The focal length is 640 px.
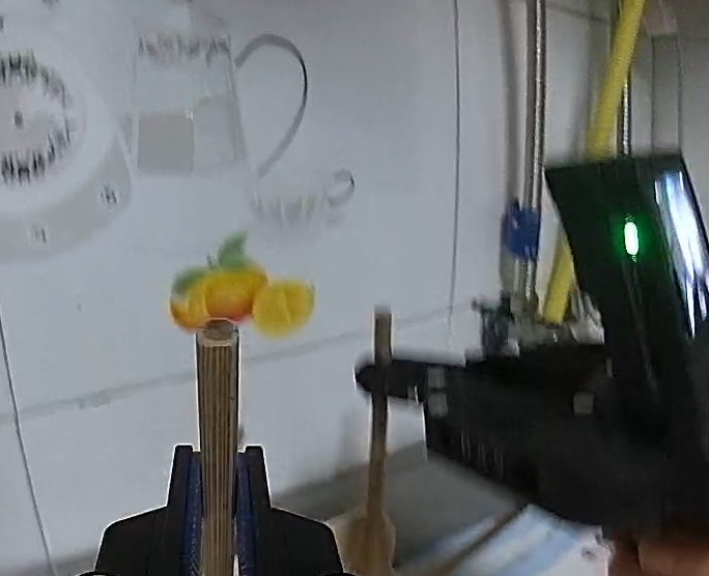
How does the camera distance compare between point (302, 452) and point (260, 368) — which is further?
point (302, 452)

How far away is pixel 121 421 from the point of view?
0.36 metres

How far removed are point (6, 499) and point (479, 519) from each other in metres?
0.42

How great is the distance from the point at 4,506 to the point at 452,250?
1.197 ft

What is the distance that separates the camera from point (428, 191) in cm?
46.2

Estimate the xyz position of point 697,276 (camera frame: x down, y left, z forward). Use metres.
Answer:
(-0.004, -0.103, 0.170)

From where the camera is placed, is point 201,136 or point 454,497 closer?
point 201,136

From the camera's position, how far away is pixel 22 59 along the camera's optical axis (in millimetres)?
273

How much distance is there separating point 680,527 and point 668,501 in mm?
15

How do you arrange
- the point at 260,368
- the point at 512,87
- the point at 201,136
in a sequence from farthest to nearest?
the point at 512,87, the point at 260,368, the point at 201,136

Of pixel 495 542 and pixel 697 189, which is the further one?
pixel 697 189

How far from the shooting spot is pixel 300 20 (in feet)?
1.20

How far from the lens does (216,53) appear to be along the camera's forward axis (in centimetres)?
33.7

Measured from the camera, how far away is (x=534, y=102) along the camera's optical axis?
45.2 cm

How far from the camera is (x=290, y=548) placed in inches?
3.56

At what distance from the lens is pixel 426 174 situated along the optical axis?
0.46 metres

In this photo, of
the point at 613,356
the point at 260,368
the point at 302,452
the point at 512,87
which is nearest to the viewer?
the point at 613,356

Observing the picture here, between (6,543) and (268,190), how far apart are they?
0.27 metres

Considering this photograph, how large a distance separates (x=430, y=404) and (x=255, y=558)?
14.7cm

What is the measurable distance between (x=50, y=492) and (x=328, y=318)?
214mm

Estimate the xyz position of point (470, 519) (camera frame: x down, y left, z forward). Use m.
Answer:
(0.213, -0.115, 0.566)

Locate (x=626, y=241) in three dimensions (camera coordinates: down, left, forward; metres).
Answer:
(-0.013, -0.075, 0.163)

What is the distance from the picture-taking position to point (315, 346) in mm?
433
